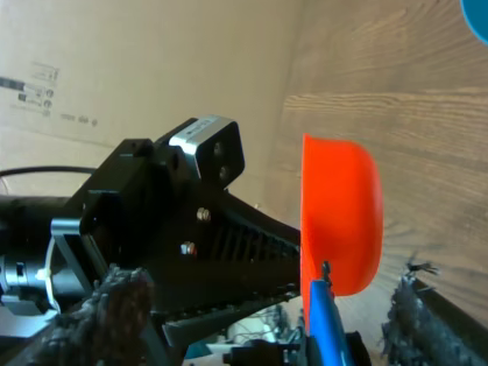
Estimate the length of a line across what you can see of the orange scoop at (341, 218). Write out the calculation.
Physical size: about 5.6 cm
Edges: (341, 141), (341, 295)
Size in the image = 295 - 141 = 154 px
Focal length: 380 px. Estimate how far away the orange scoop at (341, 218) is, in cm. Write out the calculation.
Distance = focal length * physical size / size in the image = 380 * 5.6 / 154 = 13.8 cm
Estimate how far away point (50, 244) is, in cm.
16.5
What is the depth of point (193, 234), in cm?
16.7
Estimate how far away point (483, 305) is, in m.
0.328
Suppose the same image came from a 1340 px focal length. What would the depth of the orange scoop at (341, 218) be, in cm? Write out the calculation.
Distance = focal length * physical size / size in the image = 1340 * 5.6 / 154 = 48.7 cm
